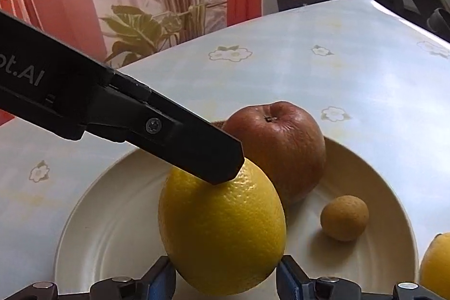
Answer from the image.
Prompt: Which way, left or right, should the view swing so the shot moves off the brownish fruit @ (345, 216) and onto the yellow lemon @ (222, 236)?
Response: left

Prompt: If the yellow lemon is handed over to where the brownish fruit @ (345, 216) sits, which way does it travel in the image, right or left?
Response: right

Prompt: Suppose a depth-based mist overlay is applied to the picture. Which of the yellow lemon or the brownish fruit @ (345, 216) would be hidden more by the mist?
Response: the brownish fruit

